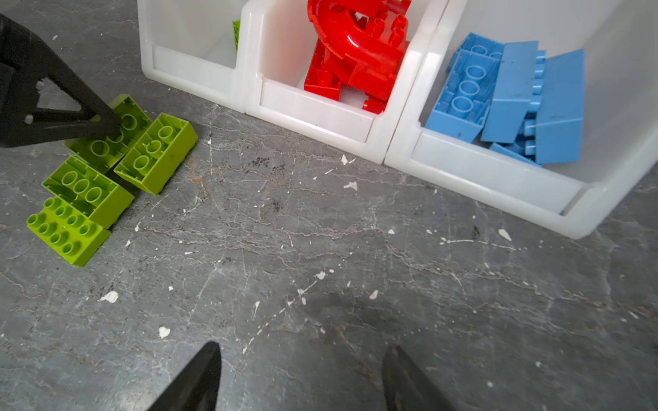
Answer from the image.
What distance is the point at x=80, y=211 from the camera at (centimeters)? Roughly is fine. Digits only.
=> 18
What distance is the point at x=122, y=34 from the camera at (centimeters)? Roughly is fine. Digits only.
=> 31
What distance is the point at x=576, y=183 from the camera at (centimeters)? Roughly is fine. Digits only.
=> 16
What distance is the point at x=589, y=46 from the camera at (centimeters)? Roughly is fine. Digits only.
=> 22
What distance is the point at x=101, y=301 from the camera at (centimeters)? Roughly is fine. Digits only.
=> 17
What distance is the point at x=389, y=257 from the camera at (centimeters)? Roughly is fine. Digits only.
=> 18
